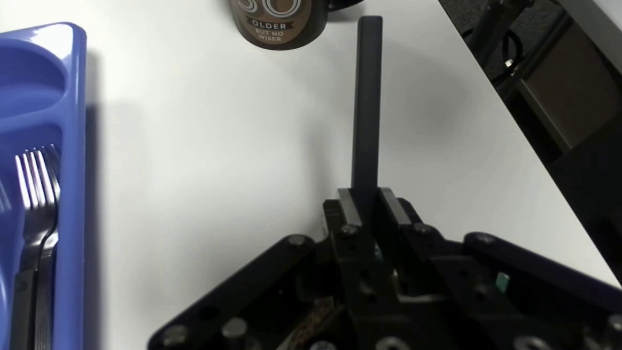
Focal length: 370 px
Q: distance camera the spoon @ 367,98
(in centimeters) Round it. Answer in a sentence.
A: From where the picture was taken, the spoon @ 367,98 is about 17 cm away.
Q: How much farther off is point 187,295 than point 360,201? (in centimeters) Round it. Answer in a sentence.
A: Subtracting the depth of point 360,201 from that of point 187,295 gives 7 cm.
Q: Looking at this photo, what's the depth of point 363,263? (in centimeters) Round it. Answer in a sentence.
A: Point 363,263 appears at a camera distance of 10 cm.
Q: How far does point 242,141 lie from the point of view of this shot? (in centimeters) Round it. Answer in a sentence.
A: In this image, the depth of point 242,141 is roughly 29 cm.
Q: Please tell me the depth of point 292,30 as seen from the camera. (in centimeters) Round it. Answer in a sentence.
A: Point 292,30 sits 31 cm from the camera.
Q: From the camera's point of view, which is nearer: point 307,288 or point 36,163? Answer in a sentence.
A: Comparing point 307,288 with point 36,163, the nearer to the camera is point 307,288.
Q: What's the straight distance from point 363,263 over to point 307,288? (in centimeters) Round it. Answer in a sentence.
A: The distance of point 363,263 from point 307,288 is about 3 cm.
